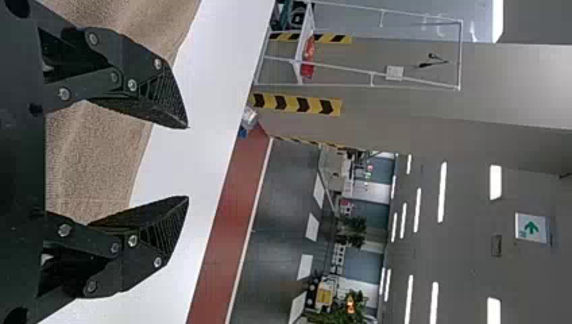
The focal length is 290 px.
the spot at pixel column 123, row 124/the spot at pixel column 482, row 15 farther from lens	spot at pixel column 482, row 15
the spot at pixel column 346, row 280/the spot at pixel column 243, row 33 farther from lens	spot at pixel column 346, row 280
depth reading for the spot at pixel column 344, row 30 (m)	2.46
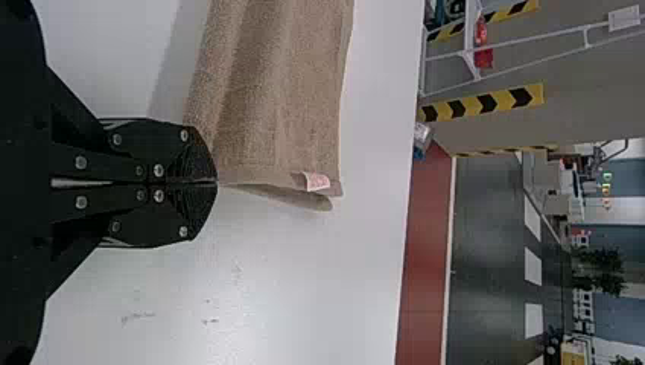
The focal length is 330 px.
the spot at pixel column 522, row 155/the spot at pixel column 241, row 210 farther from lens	spot at pixel column 522, row 155
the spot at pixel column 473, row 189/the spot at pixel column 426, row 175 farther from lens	spot at pixel column 473, row 189
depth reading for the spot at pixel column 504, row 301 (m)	4.36
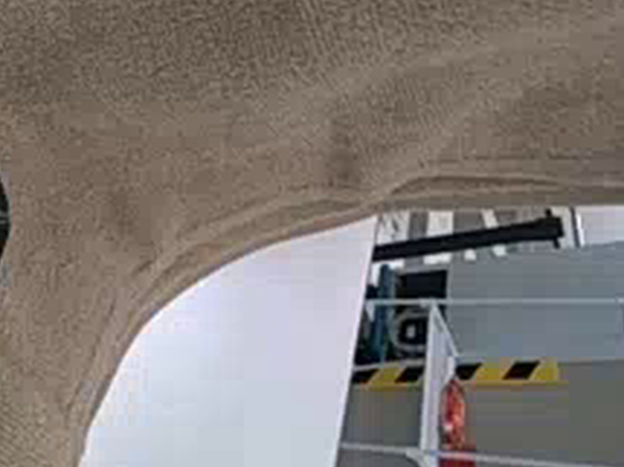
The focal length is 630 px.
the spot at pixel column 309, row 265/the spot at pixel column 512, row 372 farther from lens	spot at pixel column 512, row 372
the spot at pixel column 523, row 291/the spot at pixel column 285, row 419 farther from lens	spot at pixel column 523, row 291
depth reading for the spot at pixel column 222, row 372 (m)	0.36
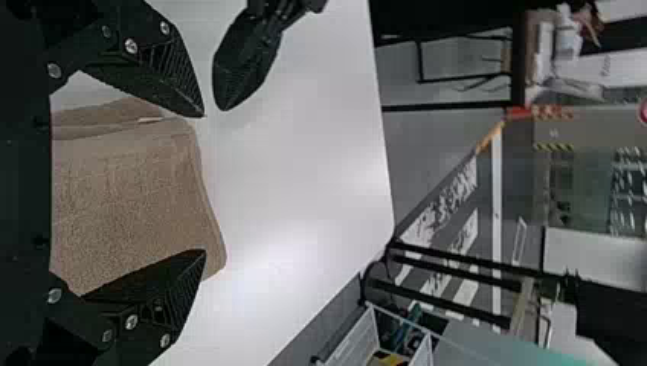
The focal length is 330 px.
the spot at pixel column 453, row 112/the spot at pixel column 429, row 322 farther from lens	spot at pixel column 453, row 112
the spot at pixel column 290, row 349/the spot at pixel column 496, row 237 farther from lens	spot at pixel column 496, row 237
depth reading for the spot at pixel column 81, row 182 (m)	0.30
